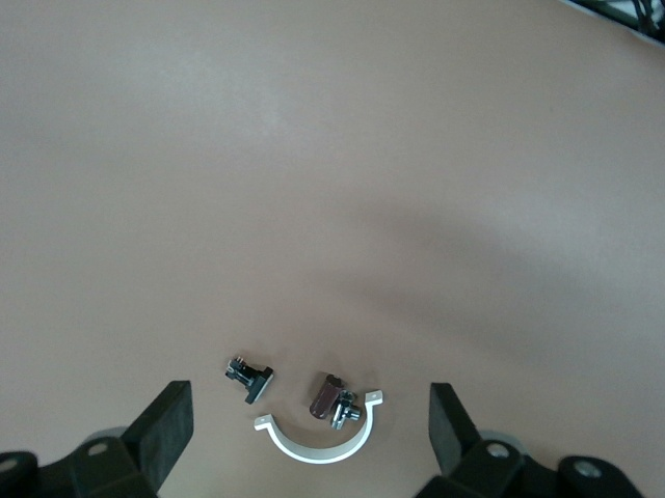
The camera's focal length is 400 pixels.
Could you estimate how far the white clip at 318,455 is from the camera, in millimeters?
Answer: 625
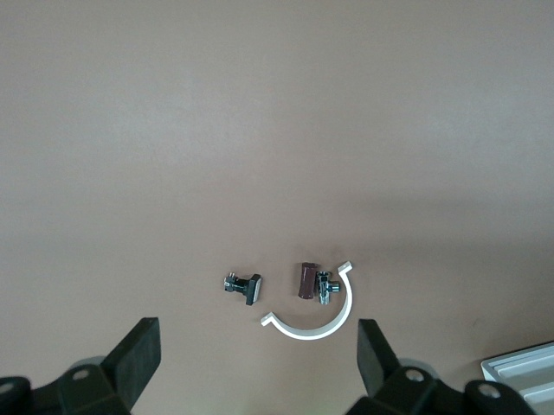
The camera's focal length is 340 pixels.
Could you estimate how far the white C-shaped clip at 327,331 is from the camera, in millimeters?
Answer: 619
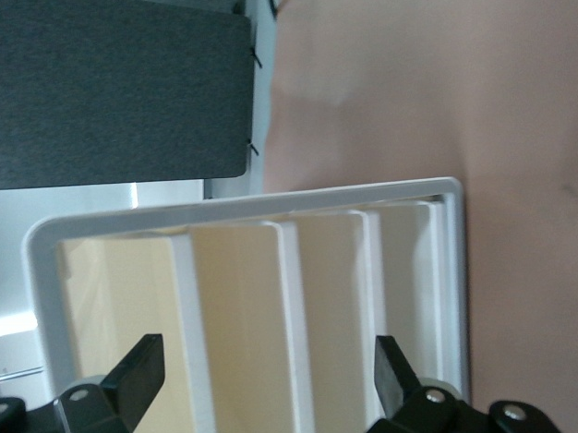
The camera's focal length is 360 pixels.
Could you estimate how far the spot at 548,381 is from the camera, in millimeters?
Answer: 241
